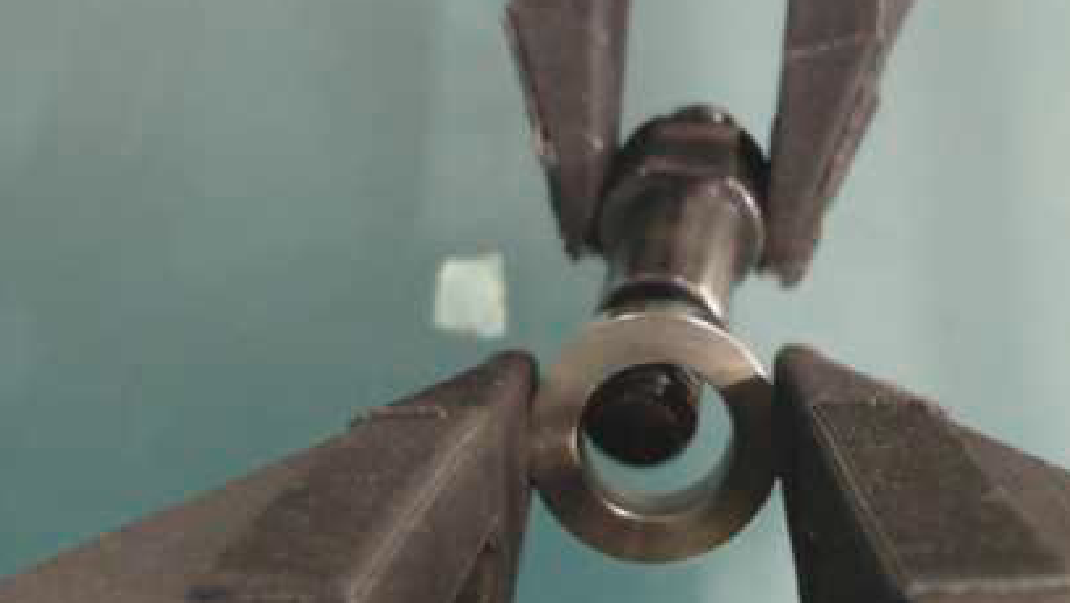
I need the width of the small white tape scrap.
~1.2 centimetres.
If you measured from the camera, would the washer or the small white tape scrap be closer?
The washer.
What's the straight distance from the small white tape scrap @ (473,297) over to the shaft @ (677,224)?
~11.5 centimetres.
